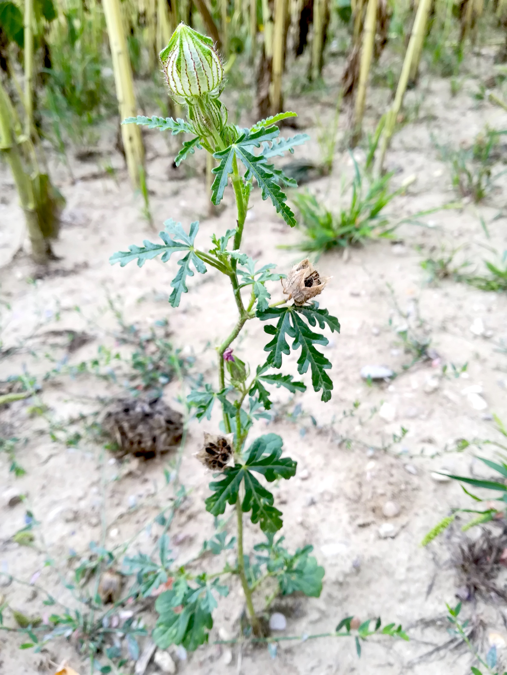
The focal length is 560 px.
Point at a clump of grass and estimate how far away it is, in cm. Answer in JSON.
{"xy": [347, 218], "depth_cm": 59.7}
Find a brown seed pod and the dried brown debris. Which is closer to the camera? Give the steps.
Brown seed pod: pixel (303, 283), depth ≈ 22.6 cm
Dried brown debris: pixel (143, 426), depth ≈ 43.0 cm
Compare the depths: 22.6 < 43.0
Answer: brown seed pod
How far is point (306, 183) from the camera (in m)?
0.727
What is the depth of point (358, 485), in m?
0.400
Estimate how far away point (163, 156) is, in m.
0.828
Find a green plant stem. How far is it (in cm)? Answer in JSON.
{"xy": [243, 574], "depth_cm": 31.2}
